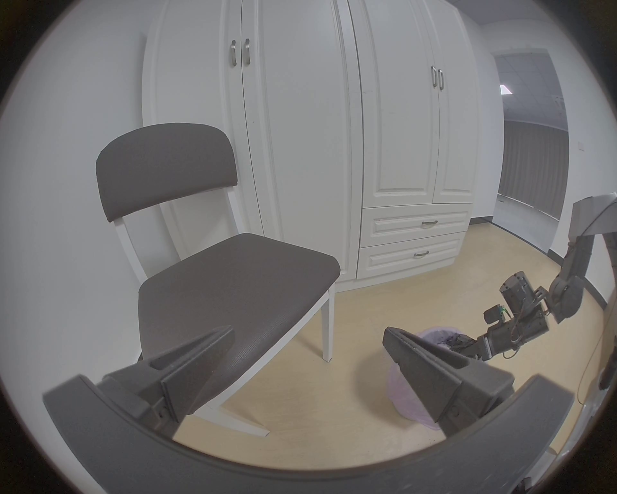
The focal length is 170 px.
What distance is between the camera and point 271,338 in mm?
205

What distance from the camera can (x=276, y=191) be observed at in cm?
57.0

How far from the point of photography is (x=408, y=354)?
6.4 cm

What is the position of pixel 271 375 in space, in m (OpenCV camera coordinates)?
(-0.132, 0.458, 0.499)

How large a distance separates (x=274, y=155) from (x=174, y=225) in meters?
0.474

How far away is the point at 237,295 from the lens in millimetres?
268

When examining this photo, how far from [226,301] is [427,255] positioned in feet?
3.342

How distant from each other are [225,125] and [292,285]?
54.2cm

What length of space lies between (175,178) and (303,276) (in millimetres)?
401

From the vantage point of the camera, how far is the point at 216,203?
544mm

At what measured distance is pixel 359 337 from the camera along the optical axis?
61.7 cm

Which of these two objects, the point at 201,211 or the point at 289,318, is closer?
the point at 289,318

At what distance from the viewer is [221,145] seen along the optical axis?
41.7 cm

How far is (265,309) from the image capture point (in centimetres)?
24.0

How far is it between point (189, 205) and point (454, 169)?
3.941 feet

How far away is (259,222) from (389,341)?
59.6cm

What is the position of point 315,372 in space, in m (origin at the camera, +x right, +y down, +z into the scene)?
(0.026, 0.441, 0.505)

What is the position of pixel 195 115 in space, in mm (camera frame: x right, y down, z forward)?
(-370, -435, 393)

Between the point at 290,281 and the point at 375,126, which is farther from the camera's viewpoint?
the point at 375,126

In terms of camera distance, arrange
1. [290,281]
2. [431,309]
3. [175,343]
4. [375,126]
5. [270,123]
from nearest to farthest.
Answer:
[175,343] → [290,281] → [270,123] → [375,126] → [431,309]

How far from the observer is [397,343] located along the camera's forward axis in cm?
7.5

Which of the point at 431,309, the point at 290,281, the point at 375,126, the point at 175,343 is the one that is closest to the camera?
the point at 175,343

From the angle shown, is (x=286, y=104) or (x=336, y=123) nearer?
(x=286, y=104)
